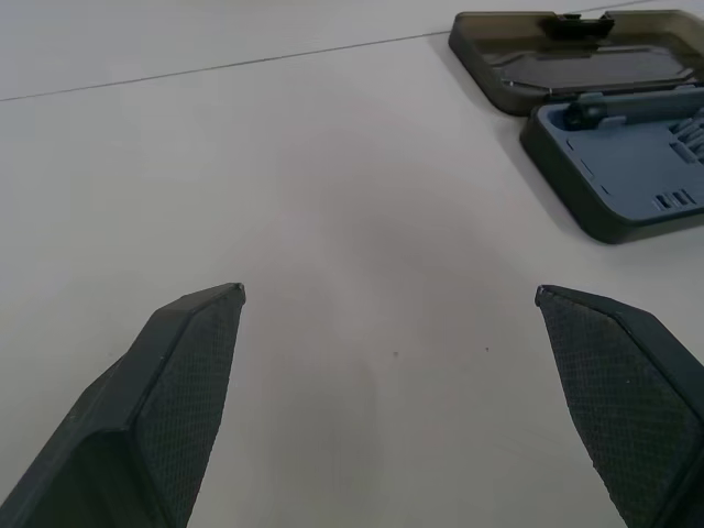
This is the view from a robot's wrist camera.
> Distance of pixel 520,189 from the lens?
approx. 20.3 centimetres
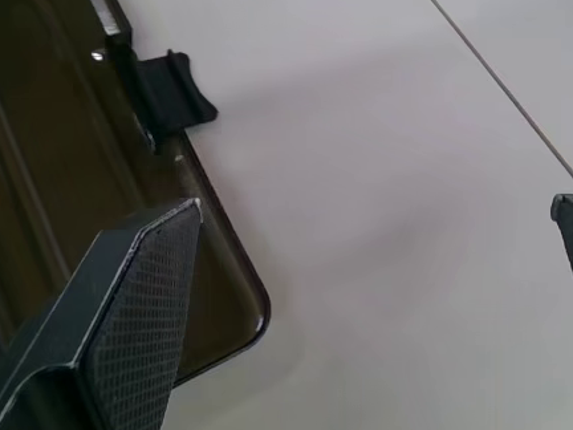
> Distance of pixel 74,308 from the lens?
approx. 6.5 centimetres
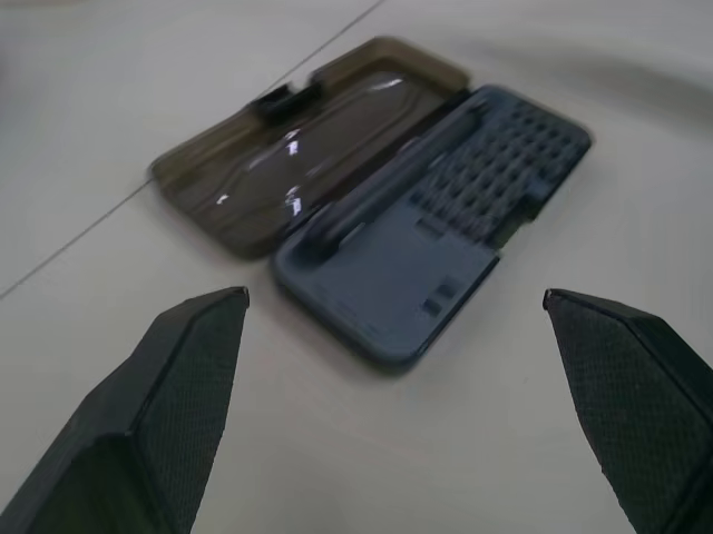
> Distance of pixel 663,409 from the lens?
approx. 6.5 centimetres
